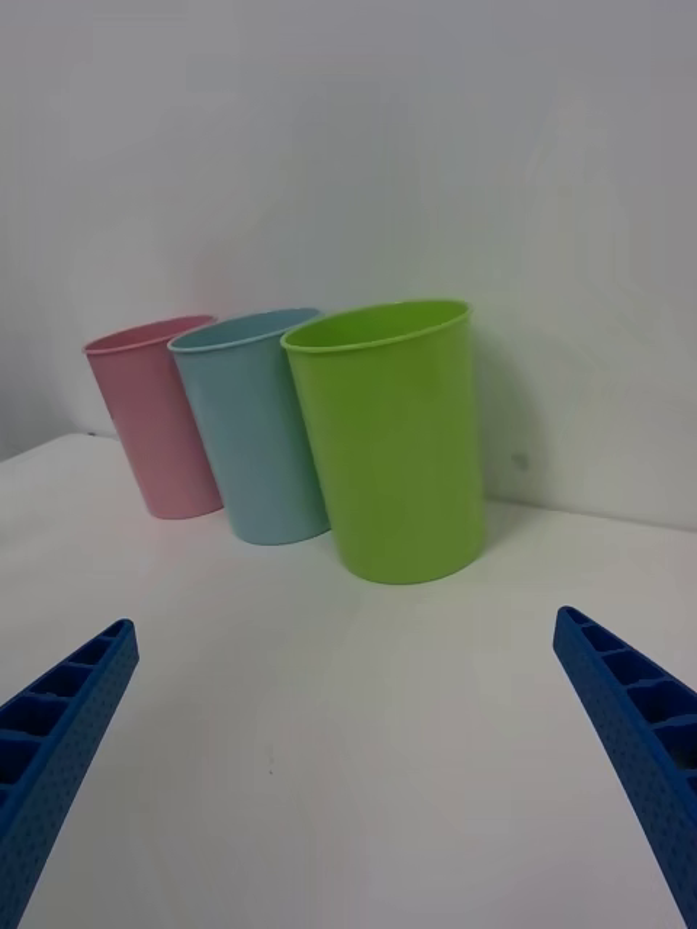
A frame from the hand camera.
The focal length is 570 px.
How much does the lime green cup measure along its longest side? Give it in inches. 10.5 in
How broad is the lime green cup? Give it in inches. 5.7 in
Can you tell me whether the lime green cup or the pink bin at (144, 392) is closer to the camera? The lime green cup
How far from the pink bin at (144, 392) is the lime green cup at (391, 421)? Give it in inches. 13.0 in
